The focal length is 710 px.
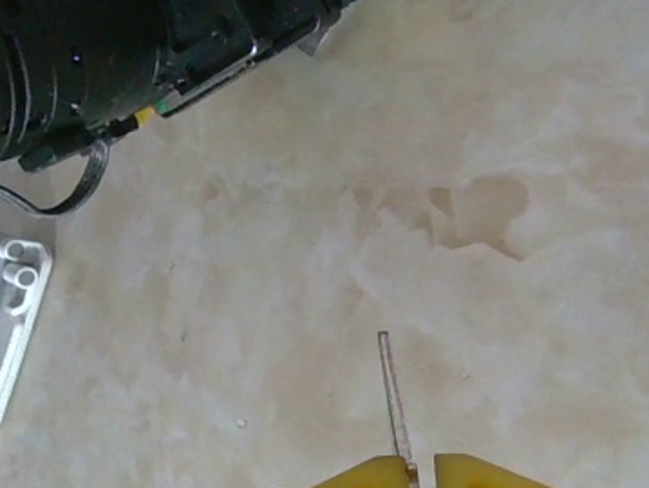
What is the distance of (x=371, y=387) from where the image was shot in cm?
24.6

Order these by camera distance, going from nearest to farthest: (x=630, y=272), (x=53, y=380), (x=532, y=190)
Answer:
(x=630, y=272) → (x=532, y=190) → (x=53, y=380)

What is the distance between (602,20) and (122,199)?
0.269 meters

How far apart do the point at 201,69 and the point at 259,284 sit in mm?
107

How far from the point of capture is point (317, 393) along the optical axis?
0.263 m

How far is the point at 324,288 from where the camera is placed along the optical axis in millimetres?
273

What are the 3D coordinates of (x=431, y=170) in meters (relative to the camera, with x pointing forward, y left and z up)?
(0.250, -0.038, 0.026)

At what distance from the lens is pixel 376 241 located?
0.853ft

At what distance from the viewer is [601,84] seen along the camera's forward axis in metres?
0.210

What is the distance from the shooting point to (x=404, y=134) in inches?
10.34

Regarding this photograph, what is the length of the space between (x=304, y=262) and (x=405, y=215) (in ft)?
0.167

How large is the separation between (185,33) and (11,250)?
25.6cm

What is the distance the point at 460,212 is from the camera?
0.237m

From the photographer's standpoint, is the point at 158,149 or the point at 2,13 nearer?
the point at 2,13

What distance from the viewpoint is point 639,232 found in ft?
0.628

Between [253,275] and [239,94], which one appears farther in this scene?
[239,94]

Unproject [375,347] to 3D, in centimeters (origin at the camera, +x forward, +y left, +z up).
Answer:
(24.9, -1.8, -3.6)

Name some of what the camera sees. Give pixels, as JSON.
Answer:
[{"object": "key", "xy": [395, 391]}]
